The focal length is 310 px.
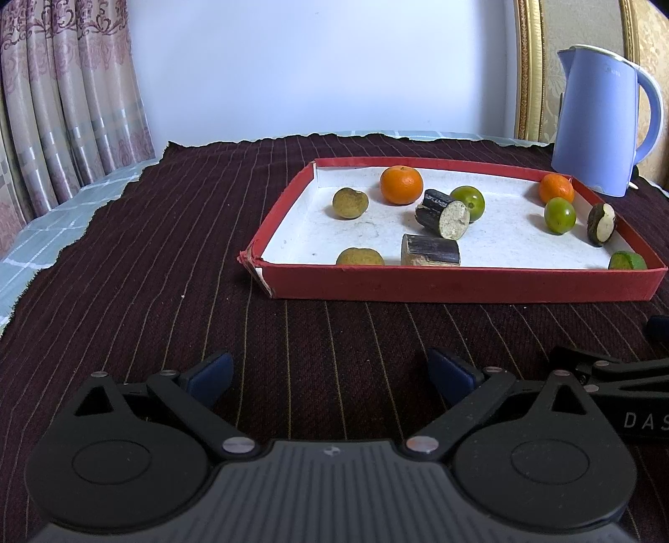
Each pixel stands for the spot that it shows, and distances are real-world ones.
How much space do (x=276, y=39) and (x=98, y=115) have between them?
63.2cm

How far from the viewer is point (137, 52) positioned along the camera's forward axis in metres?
0.72

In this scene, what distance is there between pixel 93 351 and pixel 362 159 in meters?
0.30

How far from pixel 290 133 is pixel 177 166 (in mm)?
453

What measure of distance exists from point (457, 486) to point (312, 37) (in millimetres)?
933

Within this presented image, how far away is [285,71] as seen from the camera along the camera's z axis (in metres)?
0.74

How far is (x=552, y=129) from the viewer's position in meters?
0.58

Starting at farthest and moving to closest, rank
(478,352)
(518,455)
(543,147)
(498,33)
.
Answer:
1. (498,33)
2. (543,147)
3. (478,352)
4. (518,455)

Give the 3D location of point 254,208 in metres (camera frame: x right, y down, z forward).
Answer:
(-0.080, -0.072, 0.313)

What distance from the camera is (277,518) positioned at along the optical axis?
3.8 centimetres

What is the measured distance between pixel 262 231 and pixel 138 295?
0.11 m

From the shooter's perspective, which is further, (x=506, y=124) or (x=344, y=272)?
(x=506, y=124)

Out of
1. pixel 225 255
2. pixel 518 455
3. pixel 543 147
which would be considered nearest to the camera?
pixel 518 455

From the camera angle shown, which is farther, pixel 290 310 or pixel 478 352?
pixel 290 310

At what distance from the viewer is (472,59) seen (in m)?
0.61

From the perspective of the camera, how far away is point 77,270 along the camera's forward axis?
0.25 metres

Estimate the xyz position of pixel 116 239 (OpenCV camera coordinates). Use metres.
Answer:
(-0.243, -0.043, 0.292)

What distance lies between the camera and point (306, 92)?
2.538 feet

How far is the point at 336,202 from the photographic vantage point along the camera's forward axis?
0.26 meters

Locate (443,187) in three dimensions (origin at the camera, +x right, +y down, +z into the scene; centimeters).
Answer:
(11.9, -9.6, 30.9)

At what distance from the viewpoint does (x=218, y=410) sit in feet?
0.44

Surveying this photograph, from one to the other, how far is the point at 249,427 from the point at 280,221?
0.15m

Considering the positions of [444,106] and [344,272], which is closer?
[344,272]
